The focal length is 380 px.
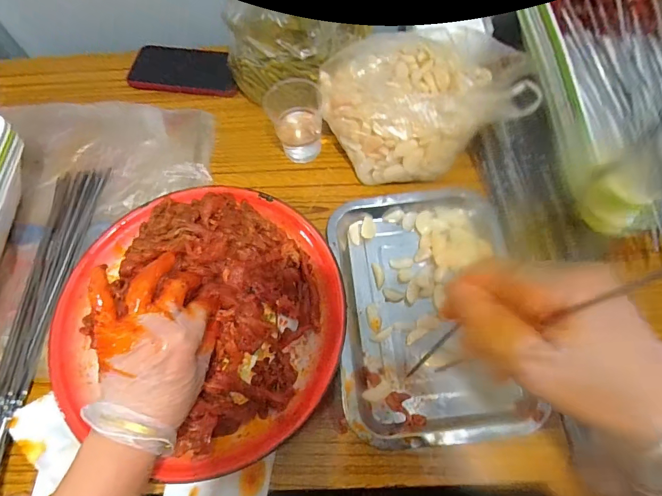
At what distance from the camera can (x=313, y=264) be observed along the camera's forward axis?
41.9cm

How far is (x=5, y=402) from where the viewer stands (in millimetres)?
380

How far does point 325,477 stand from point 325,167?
0.340 metres

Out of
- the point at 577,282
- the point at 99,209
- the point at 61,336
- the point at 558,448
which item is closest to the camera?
the point at 577,282

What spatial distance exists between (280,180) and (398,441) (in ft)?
1.049

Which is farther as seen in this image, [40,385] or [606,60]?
[606,60]

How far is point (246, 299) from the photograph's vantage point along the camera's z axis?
387 millimetres

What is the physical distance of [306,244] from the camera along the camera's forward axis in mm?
425

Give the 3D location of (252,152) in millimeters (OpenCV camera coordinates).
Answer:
(-103, -126, 503)

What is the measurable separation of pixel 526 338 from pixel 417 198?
267 millimetres

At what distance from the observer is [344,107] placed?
0.431 metres

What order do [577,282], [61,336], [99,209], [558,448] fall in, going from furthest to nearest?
[99,209], [61,336], [558,448], [577,282]

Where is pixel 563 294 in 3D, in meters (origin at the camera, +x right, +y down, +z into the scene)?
(0.109, 0.022, 0.179)

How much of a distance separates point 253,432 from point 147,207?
26.6cm

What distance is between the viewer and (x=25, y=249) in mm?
451

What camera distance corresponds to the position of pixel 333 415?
0.370 m

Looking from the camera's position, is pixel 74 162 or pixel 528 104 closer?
pixel 528 104

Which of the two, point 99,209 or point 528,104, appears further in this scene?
point 99,209

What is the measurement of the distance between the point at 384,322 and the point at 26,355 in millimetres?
377

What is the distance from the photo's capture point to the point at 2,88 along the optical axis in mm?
575

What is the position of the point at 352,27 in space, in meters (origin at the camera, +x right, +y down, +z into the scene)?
(0.027, -0.280, 0.485)

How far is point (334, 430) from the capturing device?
36.4 cm

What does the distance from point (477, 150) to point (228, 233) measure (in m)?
0.321
